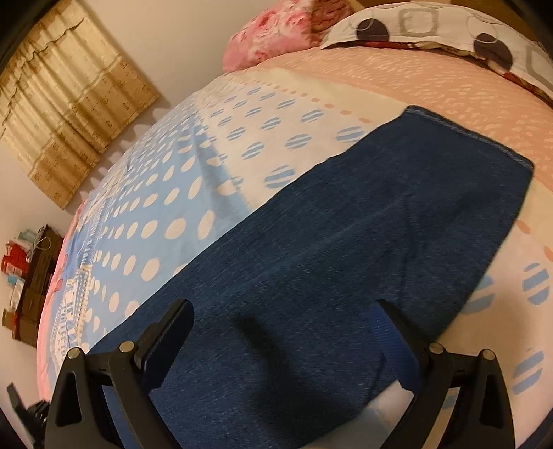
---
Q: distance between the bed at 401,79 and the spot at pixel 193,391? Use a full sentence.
The direct distance between the bed at 401,79 and the spot at pixel 193,391 works out to 427 mm.
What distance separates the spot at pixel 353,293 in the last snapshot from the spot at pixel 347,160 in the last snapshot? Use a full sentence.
The Euclidean distance from the spot at pixel 353,293 in the last snapshot to the spot at pixel 347,160 in the last snapshot measures 117 mm.
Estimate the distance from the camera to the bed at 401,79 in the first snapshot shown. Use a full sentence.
The image puts the bed at 401,79 in the first snapshot shown at a depth of 226 mm.
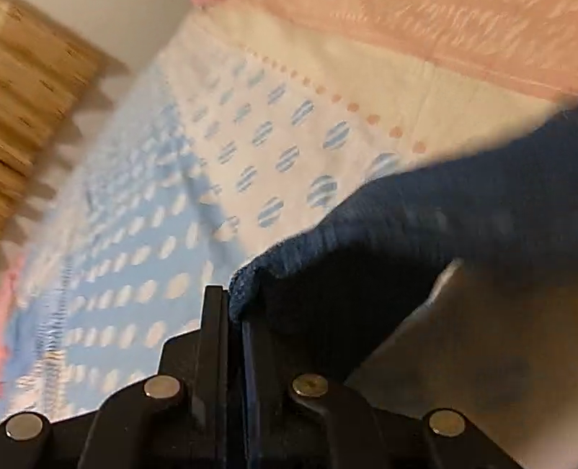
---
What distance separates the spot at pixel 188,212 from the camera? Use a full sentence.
The distance from the camera to the spot at pixel 188,212 is 504 mm.
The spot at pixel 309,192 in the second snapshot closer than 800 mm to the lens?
yes
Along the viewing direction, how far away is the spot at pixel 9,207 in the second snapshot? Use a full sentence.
Along the camera's viewing axis, the spot at pixel 9,207 in the second snapshot is 2018 mm out.
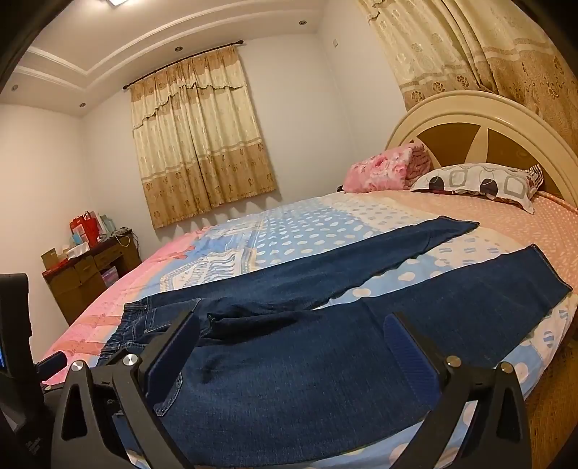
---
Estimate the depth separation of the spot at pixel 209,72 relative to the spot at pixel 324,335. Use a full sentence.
The depth of the spot at pixel 209,72 minus the depth of the spot at pixel 324,335 comes out to 1539 mm.
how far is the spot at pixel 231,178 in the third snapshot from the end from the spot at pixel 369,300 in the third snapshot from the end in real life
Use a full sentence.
A straight line from the spot at pixel 369,300 in the third snapshot from the end to the spot at pixel 231,178 in the third snapshot from the end would be 189 mm long.
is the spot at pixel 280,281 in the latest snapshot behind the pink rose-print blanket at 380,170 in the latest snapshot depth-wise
no
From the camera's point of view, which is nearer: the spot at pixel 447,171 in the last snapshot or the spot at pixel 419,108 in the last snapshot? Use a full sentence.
When the spot at pixel 447,171 in the last snapshot and the spot at pixel 419,108 in the last snapshot are compared by distance to the camera, the closer is the spot at pixel 447,171 in the last snapshot.
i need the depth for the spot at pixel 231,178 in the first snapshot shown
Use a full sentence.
The spot at pixel 231,178 in the first snapshot shown has a depth from the camera of 236 mm.
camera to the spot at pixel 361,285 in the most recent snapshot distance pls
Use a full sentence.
The depth of the spot at pixel 361,285 in the most recent snapshot is 373 mm.
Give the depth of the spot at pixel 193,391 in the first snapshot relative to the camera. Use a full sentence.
The spot at pixel 193,391 in the first snapshot is at a depth of 112 mm.
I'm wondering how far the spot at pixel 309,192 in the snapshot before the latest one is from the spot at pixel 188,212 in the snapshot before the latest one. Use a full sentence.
The distance from the spot at pixel 188,212 in the snapshot before the latest one to the spot at pixel 309,192 in the snapshot before the latest one is 189 mm.
